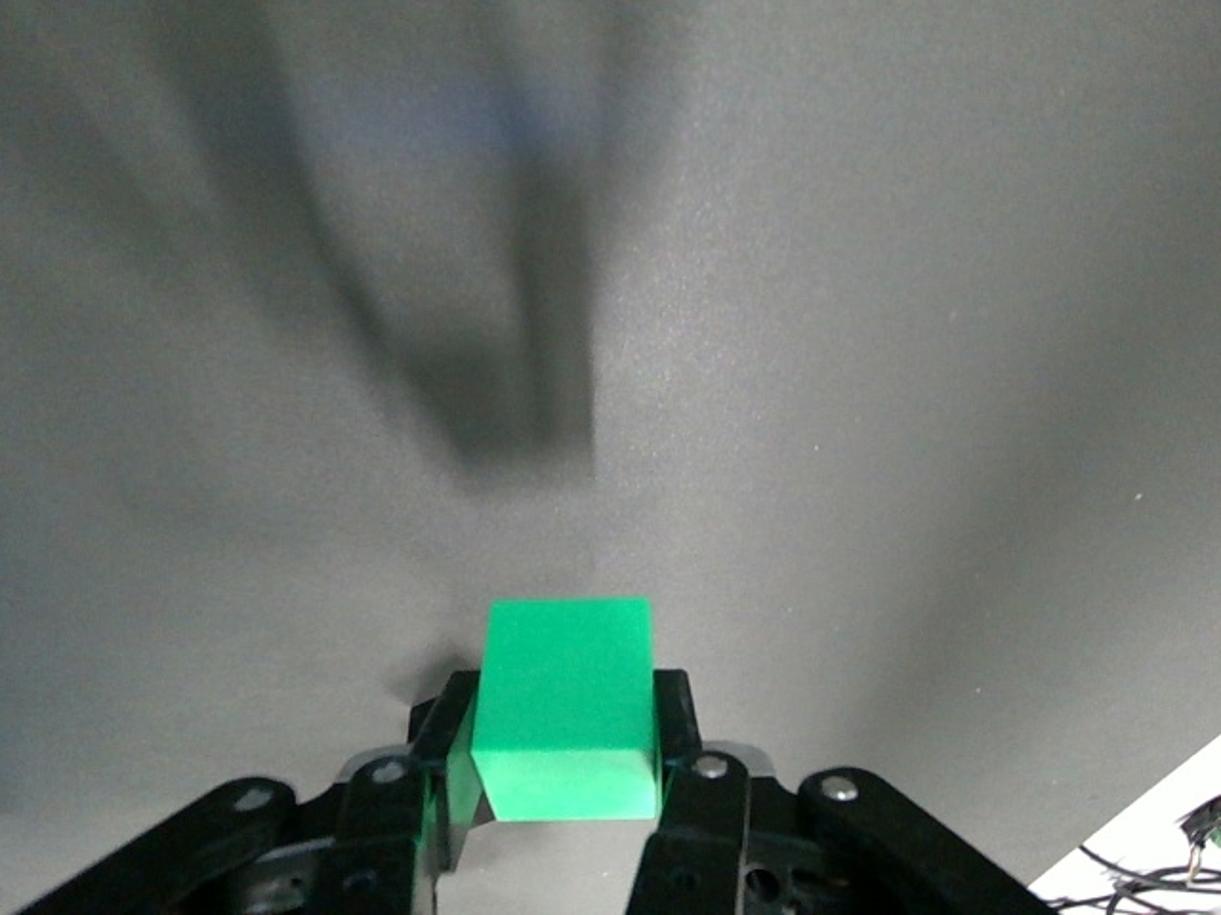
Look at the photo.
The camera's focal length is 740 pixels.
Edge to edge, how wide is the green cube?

0.034 meters

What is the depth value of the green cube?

0.141 meters

